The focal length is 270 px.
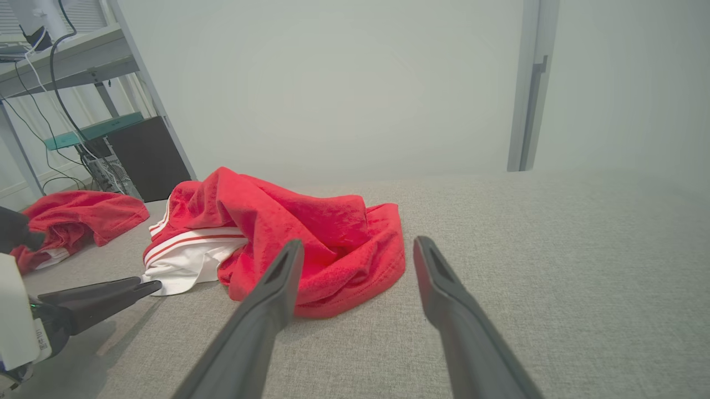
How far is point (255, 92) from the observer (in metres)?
0.709

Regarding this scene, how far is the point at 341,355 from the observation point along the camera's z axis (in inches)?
7.65

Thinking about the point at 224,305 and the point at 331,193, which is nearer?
the point at 224,305

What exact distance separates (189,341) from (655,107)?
91.4cm

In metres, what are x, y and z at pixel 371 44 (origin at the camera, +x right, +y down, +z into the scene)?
(0.038, -0.395, 0.604)

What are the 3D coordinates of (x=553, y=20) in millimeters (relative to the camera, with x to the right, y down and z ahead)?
(393, -398, 520)

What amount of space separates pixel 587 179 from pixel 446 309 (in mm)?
416

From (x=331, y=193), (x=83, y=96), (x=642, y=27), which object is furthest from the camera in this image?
(x=83, y=96)

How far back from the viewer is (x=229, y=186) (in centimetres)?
21.3

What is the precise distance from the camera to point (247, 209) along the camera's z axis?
201 mm

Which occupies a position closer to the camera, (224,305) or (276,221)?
(276,221)

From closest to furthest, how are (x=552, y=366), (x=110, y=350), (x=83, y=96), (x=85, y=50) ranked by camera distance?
1. (x=552, y=366)
2. (x=110, y=350)
3. (x=85, y=50)
4. (x=83, y=96)

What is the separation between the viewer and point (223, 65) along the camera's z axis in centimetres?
68.8

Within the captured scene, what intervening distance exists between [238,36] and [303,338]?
729 mm

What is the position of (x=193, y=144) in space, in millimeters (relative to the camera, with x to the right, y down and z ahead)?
(-493, -236, 833)

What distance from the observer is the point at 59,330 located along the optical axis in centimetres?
19.8

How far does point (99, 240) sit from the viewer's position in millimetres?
403

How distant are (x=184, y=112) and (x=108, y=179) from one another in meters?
0.887

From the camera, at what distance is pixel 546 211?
30.4 cm

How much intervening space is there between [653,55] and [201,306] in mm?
879

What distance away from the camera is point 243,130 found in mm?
772

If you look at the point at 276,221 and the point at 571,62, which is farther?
the point at 571,62

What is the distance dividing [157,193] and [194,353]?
5.262ft
